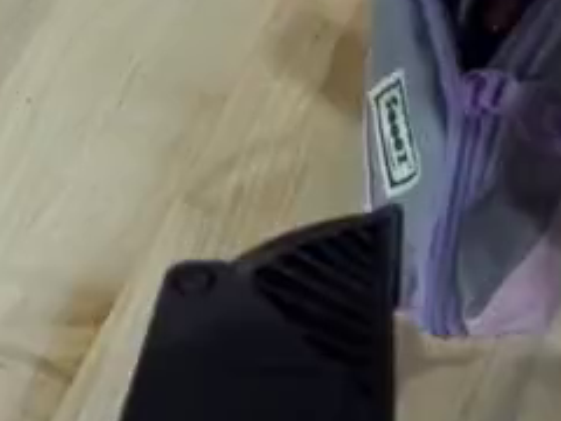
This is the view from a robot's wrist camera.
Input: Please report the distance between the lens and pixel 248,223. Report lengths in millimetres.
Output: 342
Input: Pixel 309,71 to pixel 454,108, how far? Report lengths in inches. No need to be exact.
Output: 5
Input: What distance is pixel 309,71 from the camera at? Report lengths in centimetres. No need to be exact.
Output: 36
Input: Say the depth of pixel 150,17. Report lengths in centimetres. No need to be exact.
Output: 38
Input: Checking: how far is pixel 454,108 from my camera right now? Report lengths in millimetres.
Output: 244
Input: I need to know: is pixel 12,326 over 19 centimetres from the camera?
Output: Yes.
